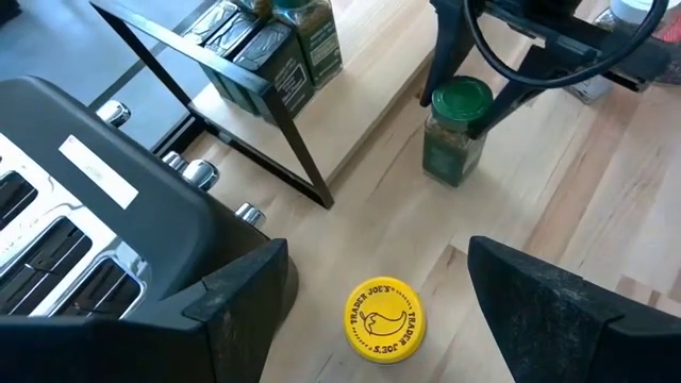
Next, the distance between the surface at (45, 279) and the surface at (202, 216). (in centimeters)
Looks like 11 cm.

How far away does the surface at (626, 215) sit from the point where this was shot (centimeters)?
Around 31 cm.

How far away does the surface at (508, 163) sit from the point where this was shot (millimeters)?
Close to 351 mm.

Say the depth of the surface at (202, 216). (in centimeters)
It's about 19 cm away.

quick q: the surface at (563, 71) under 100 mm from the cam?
no

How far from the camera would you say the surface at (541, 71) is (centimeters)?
That's 22 cm.

